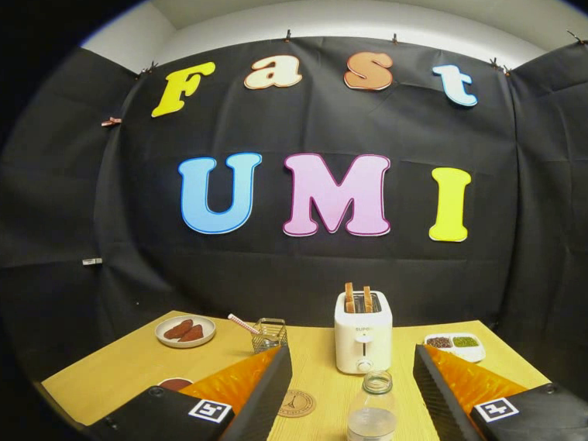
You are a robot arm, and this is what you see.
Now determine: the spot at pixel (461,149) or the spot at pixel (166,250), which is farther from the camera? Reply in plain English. I think the spot at pixel (166,250).
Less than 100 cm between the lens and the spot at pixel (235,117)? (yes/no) Yes.
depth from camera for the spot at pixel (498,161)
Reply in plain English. The camera is 72.3 cm from the spot at pixel (498,161).
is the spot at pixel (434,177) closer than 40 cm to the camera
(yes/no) No.
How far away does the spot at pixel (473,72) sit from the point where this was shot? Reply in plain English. It's about 74.1 cm away.
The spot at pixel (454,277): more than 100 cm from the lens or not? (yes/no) No.
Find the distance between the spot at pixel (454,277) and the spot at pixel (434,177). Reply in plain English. 41.1 cm
